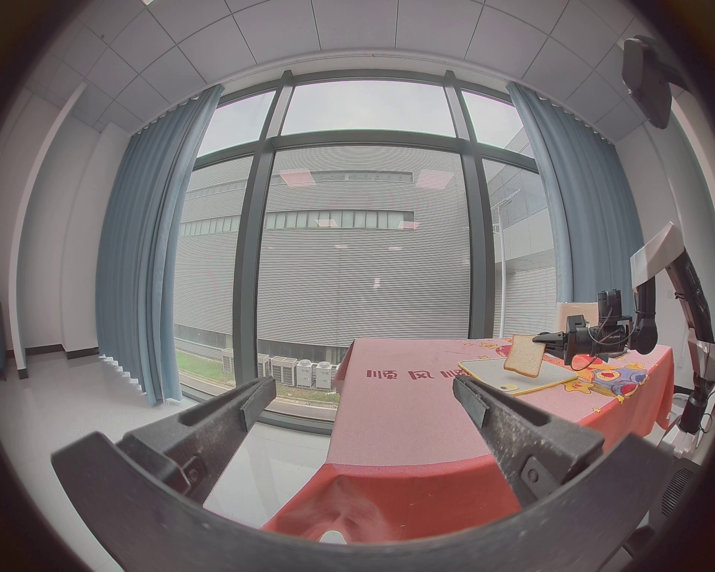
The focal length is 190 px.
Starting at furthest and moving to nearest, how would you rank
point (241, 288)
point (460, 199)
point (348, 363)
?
point (460, 199), point (241, 288), point (348, 363)

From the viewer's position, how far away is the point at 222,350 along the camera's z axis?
3.866ft

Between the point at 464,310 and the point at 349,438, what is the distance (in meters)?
1.157

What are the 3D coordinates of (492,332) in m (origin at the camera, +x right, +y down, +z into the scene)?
(0.771, 0.280, 0.965)

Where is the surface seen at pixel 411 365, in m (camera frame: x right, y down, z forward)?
(0.132, 0.202, 0.449)

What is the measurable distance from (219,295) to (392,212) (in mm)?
1297

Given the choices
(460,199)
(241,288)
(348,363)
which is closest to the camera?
(348,363)

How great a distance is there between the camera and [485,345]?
24.35 inches

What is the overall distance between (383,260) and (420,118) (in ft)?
3.878

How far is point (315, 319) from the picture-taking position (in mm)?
1184

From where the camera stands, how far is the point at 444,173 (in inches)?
46.04

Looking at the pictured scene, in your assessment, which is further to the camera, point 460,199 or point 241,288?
point 460,199

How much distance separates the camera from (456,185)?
1164 mm

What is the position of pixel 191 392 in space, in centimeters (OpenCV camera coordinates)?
(-135.1, 88.2, 114.8)

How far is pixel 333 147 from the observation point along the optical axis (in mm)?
1216

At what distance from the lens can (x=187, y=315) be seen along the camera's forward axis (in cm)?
120.9

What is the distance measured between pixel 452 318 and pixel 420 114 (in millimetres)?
1547

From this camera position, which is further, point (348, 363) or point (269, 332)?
point (269, 332)

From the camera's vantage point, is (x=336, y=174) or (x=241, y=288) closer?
(x=241, y=288)

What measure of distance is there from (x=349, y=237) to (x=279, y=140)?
0.933 meters

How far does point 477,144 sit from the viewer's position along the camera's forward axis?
103.2 centimetres

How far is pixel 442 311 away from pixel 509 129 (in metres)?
1.677

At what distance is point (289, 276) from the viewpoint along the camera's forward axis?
47.50 inches
